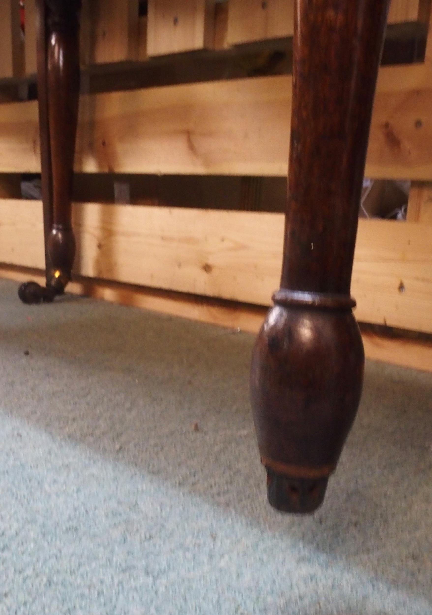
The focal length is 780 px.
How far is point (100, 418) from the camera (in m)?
0.653
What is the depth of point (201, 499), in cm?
55.0
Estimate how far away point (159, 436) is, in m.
0.625
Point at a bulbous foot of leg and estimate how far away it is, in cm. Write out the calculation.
Pixel: (304, 393)
Edge pixels: (293, 512), (315, 294)
Apparent size = √((315 - 293)² + (512 - 294)²) = 219 px
True size ≈ 12.5 cm
Distance from the camera = focal length × true size / apparent size = 780 × 12.5 / 219 = 44.5 cm
